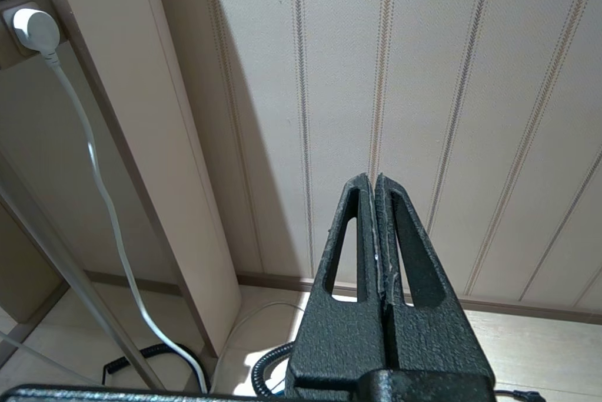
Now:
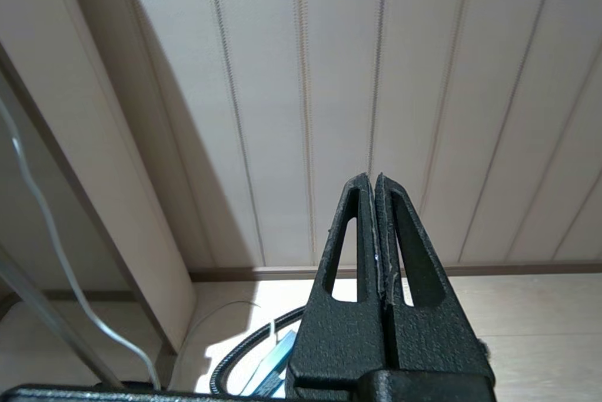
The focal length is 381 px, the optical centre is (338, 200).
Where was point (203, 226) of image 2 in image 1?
[255, 231]
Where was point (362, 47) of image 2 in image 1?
[449, 66]
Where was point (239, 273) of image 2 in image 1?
[286, 281]
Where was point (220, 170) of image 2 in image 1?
[280, 179]
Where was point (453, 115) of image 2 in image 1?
[540, 147]
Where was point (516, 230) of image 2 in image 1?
[593, 276]
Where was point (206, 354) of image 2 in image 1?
[245, 361]
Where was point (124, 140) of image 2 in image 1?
[190, 142]
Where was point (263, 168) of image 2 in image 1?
[324, 181]
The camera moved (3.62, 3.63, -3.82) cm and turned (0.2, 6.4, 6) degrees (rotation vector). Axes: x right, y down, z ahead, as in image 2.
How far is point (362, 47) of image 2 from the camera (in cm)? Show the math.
Match in image 1: (449, 66)
Lens distortion: small
With the camera's turn undone = (449, 66) rotated by (-0.2, -6.4, -6) degrees = (390, 62)
Parallax in x = 390 − 362 = 28 px
Pixels from centre = 390 − 338 = 52 px
Depth = (focal length × move right − pixels from centre × move ahead) / parallax = (381 × 3.62 − 52 × (-3.82)) / 28 = (1379.22 − (-198.64)) / 28 = 1577.86 / 28 = 56.4 cm
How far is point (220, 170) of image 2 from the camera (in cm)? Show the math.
Match in image 1: (280, 179)
Lens distortion: small
With the camera's turn undone = (280, 179) rotated by (-0.2, -6.4, -6) degrees = (234, 188)
Parallax in y = 188 − 170 = 18 px
Pixels from centre = 188 − 200 = -12 px
Depth = (focal length × move down − pixels from centre × move ahead) / parallax = (381 × 3.63 − (-12) × (-3.82)) / 18 = (1383.03 − 45.84) / 18 = 1337.19 / 18 = 74.3 cm
